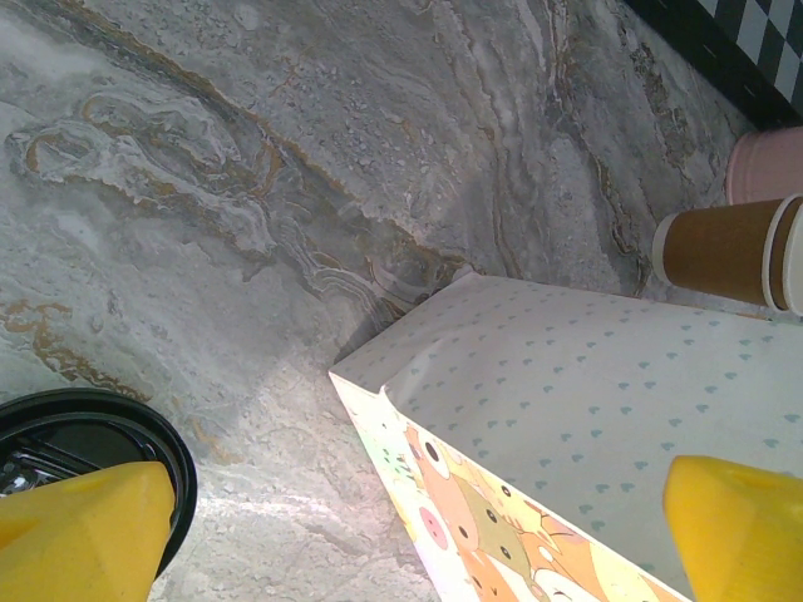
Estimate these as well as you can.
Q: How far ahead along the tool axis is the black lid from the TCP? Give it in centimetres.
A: 7.7 cm
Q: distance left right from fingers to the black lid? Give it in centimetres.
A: 13.5 cm left
